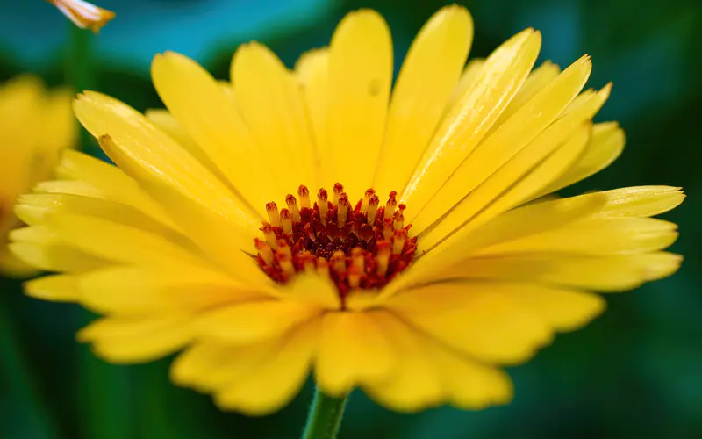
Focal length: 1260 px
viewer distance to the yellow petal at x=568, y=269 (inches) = 4
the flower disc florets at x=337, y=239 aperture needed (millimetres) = 16
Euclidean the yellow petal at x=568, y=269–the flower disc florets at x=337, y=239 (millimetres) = 36
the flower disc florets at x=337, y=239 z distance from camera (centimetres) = 13
